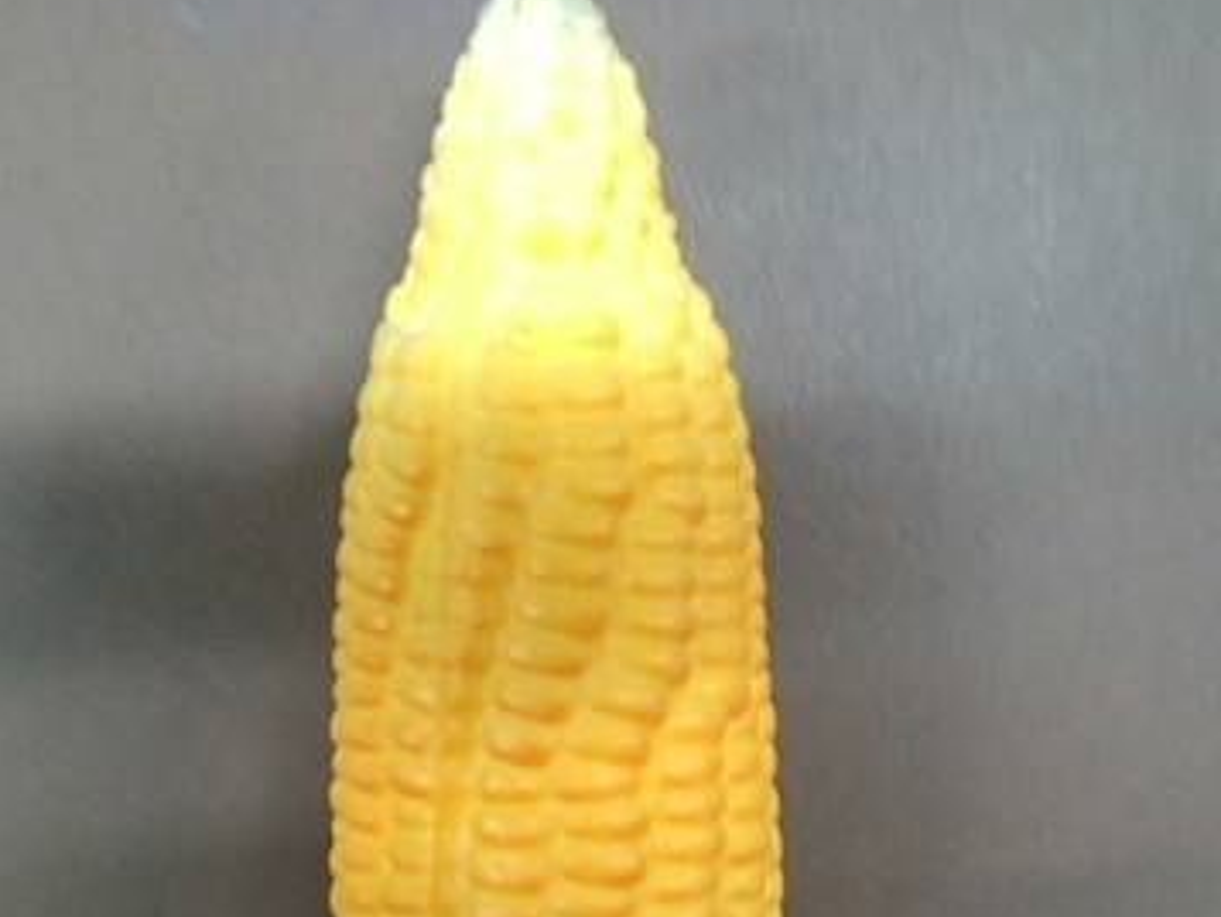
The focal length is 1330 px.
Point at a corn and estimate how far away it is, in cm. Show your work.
Pixel: (559, 850)
Edges: (336, 699), (771, 699)
Size in the image = 771 - 336 = 435 px
Physical size ≈ 4.2 cm
Distance from the camera = focal length * physical size / size in the image = 1330 * 4.2 / 435 = 12.8 cm
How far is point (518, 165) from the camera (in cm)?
12.0
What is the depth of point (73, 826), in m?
0.159
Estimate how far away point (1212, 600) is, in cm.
15.9
